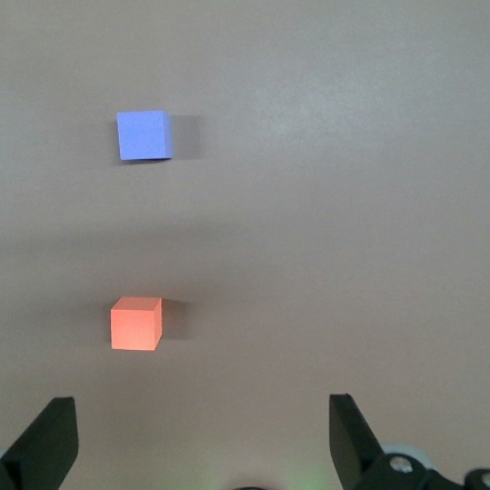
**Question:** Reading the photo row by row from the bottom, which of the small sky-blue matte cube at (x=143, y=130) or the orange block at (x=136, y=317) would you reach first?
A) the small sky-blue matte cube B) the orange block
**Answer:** B)

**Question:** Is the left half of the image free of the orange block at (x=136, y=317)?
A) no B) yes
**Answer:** A)

